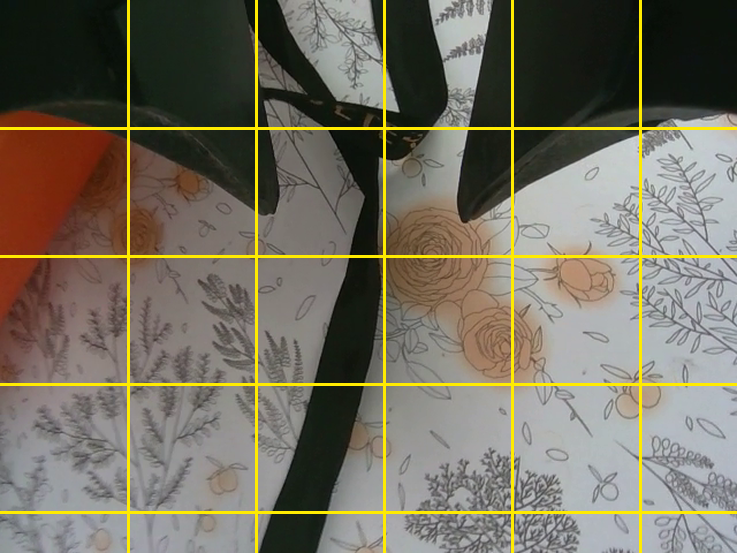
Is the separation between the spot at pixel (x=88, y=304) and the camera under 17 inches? Yes.
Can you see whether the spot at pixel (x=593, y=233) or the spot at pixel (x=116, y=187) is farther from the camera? The spot at pixel (x=116, y=187).
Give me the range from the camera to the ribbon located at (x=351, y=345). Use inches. 7.3 inches.
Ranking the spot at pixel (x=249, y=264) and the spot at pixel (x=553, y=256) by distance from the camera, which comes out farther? The spot at pixel (x=249, y=264).
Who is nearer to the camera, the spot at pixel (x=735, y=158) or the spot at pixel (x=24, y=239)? The spot at pixel (x=735, y=158).
